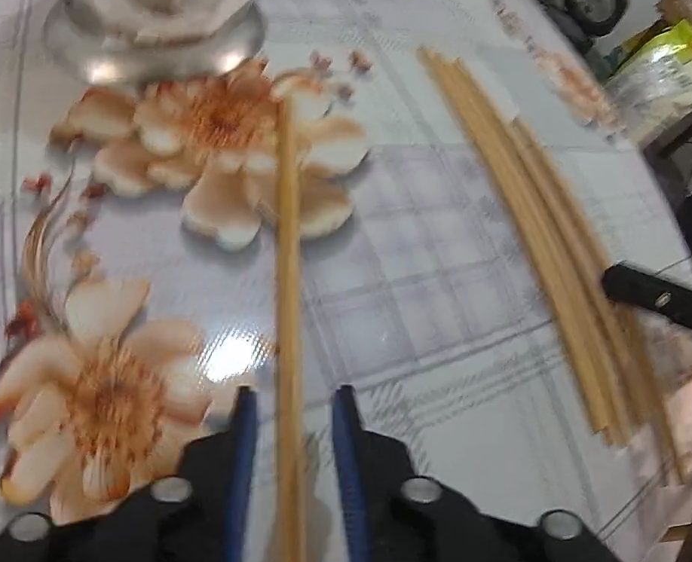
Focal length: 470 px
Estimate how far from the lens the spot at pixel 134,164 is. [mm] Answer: 162 millimetres
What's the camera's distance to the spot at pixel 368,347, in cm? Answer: 16.3 centimetres
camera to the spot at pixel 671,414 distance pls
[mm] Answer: 212 millimetres
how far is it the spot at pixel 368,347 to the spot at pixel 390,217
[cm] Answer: 5.9 centimetres
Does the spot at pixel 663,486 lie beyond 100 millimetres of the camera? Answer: Yes
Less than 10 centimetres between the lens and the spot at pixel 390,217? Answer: No
